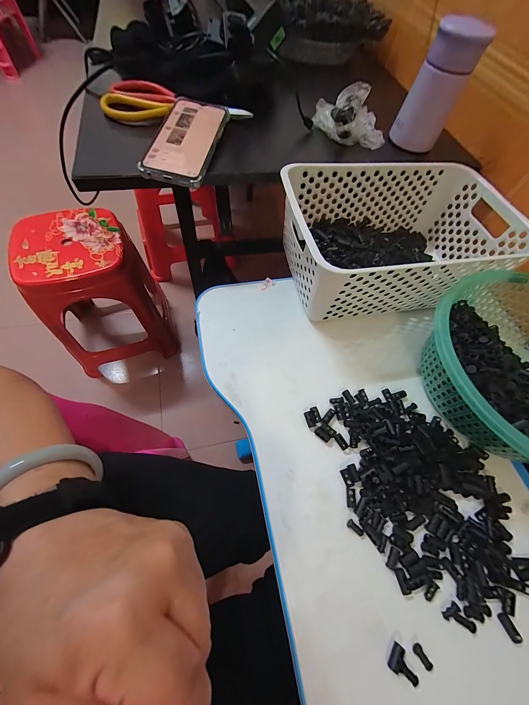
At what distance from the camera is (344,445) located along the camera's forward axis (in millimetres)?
292

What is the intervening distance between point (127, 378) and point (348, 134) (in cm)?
95.0

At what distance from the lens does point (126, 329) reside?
1.031 m

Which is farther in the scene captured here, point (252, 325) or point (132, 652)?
point (252, 325)

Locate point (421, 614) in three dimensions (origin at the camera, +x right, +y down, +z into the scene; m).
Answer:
(0.140, 0.233, 0.231)

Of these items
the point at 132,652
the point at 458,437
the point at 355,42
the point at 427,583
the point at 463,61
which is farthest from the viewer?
the point at 355,42

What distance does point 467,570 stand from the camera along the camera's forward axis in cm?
24.7

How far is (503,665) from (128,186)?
0.615 meters

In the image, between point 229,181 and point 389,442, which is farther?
point 229,181

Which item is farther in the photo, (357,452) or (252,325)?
(252,325)

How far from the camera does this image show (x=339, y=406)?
313mm

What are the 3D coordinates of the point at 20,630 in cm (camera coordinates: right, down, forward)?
(-9.4, 10.7, 9.9)

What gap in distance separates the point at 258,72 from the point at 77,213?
583 millimetres

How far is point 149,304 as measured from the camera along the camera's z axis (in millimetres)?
773

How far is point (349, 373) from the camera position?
13.22 inches

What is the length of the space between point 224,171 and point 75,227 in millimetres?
576

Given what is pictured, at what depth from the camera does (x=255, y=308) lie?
0.371 metres

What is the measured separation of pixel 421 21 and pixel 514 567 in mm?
958

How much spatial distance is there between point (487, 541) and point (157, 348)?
3.001 feet

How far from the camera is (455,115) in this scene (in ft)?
1.430

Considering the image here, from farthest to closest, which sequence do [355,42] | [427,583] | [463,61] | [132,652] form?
[355,42], [463,61], [427,583], [132,652]

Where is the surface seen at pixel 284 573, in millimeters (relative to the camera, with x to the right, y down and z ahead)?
(18, 203, 237)

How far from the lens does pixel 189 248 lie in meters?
0.587
